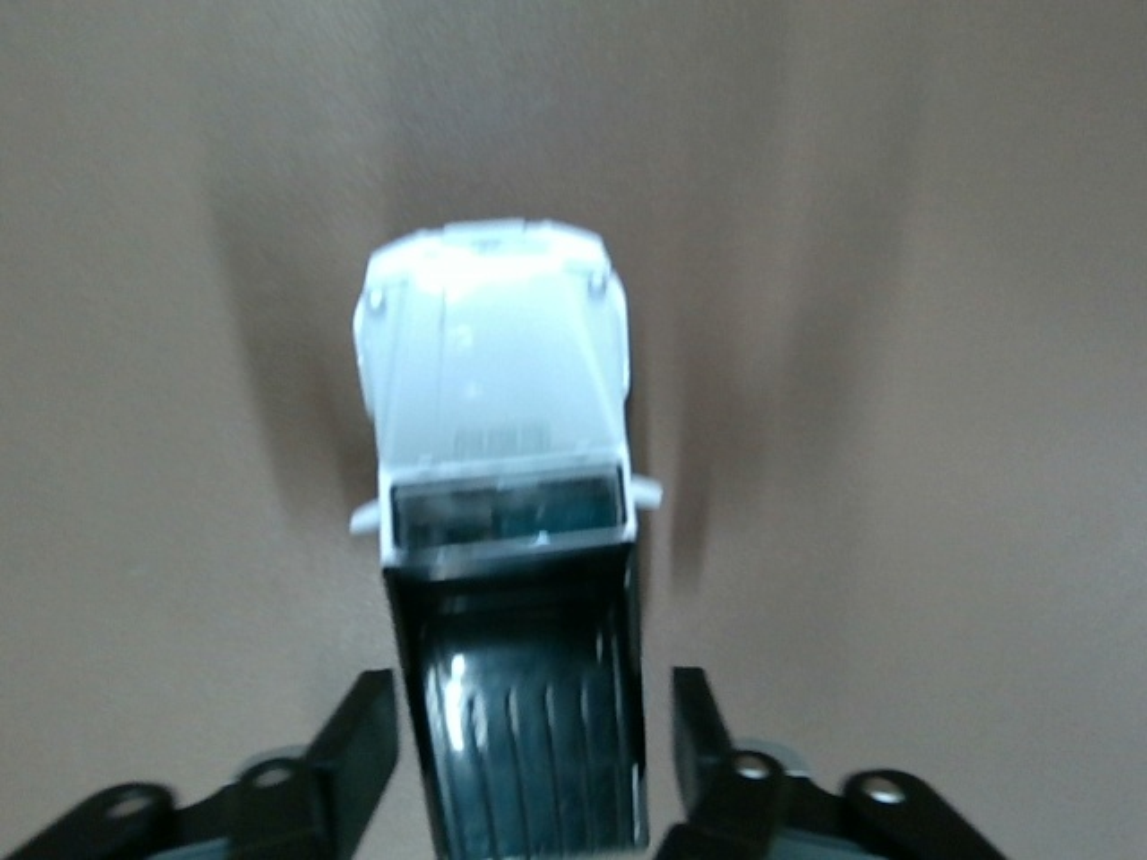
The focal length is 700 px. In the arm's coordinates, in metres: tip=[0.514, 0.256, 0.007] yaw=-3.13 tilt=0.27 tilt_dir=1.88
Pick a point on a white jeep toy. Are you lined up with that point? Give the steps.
White jeep toy: pixel (499, 387)
Going straight down, the gripper lands at: (535, 700)
Error right in the image ≈ -0.004 m
Error up in the image ≈ 0.079 m
Image right, in the arm's axes = (cos(yaw), sin(yaw)) = (cos(-3.13), sin(-3.13)) = (-1.000, -0.012)
Image up, in the arm's axes = (-sin(yaw), cos(yaw)) = (0.012, -1.000)
Move = error right × image right + error up × image up = -0.004 × (-1.000, -0.012) + 0.079 × (0.012, -1.000) = (0.005, -0.079) m
New position = tip + move = (0.514, 0.256) + (0.005, -0.079) = (0.519, 0.177) m
Distance to move = √(0.005² + (-0.079)²) = 0.079 m
Lined up (within 0.02 m)? 0.079 ≥ 0.02, so no
